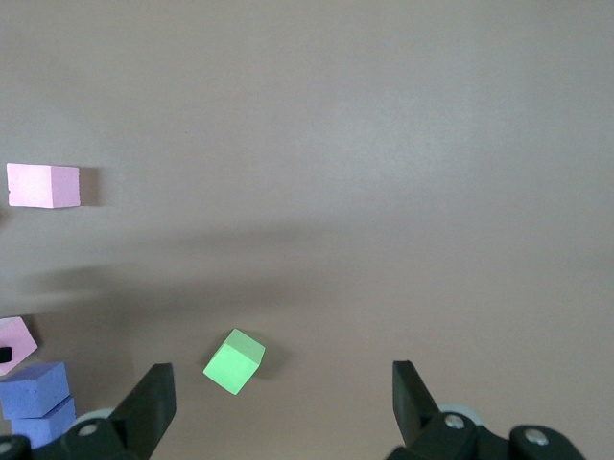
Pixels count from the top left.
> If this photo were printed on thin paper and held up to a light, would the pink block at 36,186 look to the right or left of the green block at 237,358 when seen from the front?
left
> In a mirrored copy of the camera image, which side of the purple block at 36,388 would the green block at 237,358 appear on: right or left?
left
